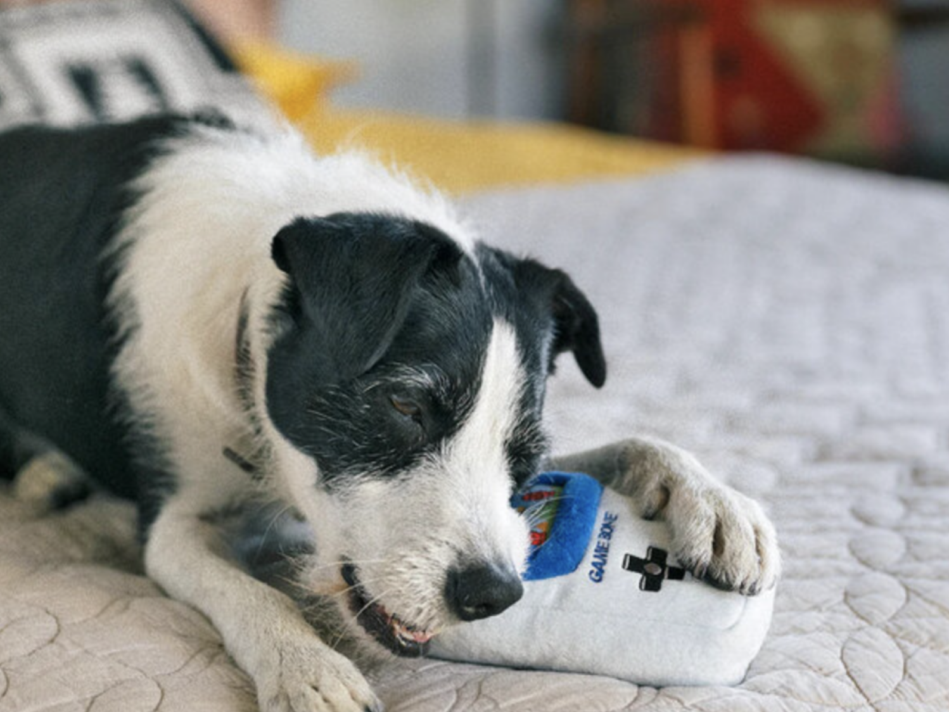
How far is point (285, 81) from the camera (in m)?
3.430
